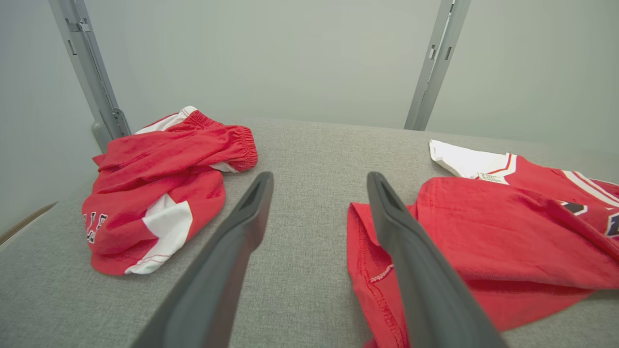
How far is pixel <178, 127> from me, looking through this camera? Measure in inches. approx. 13.1 in
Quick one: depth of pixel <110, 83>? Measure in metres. approx. 0.719 m
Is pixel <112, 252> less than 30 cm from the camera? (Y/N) Y
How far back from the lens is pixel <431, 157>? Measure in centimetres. approx. 36.4 cm
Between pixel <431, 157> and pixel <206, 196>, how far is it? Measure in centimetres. approx. 32.2 cm
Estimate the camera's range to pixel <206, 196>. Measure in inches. approx. 9.4 in
